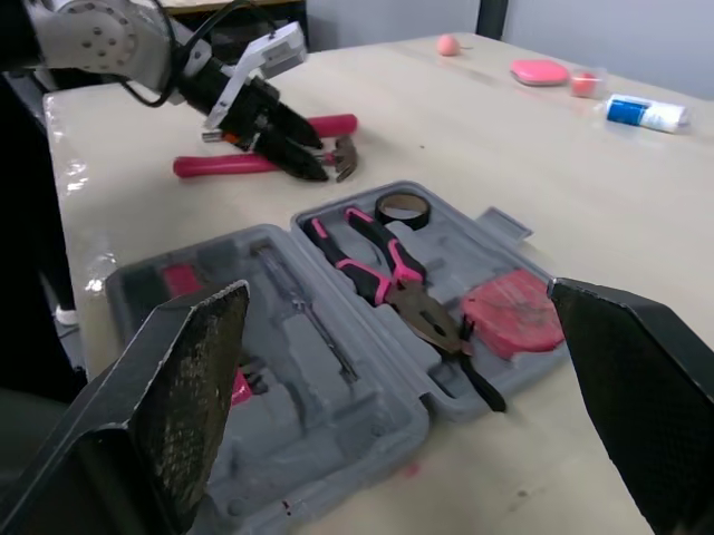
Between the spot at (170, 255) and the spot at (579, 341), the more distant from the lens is the spot at (170, 255).
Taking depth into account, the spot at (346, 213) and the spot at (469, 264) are 102 millimeters apart.
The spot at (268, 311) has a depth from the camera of 269 millimeters.
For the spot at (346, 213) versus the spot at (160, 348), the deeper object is the spot at (346, 213).
